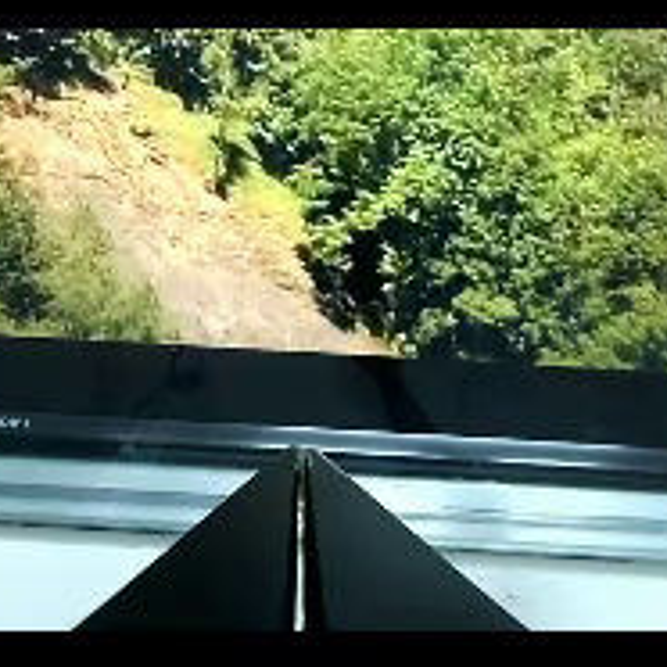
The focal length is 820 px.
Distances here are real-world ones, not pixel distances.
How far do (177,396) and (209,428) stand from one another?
0.081 feet

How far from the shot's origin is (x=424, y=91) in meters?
0.373

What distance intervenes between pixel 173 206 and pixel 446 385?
0.167 metres

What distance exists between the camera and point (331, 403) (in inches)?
17.22

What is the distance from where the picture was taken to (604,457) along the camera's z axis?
44.2 centimetres

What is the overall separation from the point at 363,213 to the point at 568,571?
0.749 ft

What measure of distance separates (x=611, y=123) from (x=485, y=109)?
5.4 centimetres

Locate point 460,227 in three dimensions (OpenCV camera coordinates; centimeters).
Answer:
(5.8, -4.8, 38.2)

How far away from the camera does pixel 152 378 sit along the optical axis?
436 mm

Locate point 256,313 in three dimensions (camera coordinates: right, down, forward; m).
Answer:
(-0.038, -0.010, 0.403)

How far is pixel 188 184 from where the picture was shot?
1.267 ft

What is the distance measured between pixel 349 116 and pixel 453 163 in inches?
2.03

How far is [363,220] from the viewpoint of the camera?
38.4 cm

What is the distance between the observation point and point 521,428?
438 mm

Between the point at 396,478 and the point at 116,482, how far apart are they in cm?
15.4

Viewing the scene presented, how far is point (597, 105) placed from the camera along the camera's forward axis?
36.8 centimetres

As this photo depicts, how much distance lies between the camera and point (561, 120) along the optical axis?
369mm

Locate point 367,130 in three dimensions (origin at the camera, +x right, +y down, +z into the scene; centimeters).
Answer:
(1.5, -9.0, 37.2)
